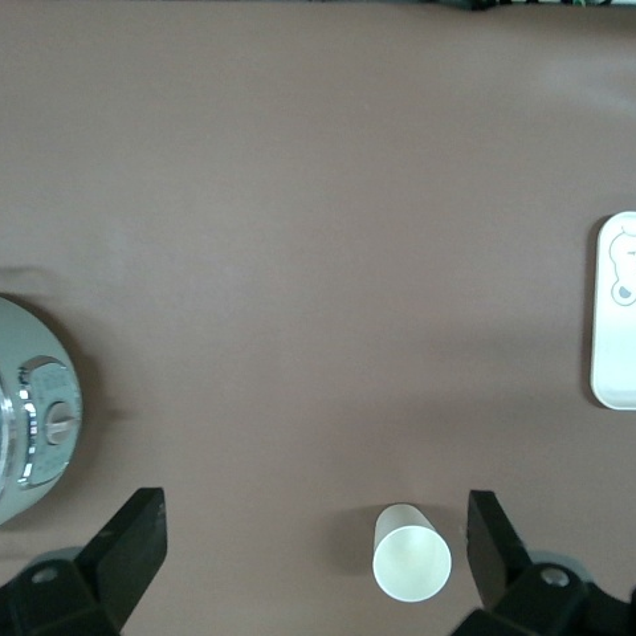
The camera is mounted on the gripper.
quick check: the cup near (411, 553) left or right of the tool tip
That's right.

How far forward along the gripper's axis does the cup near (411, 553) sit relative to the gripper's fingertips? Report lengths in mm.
Estimated 315 mm.

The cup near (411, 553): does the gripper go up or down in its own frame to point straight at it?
The gripper should go down.

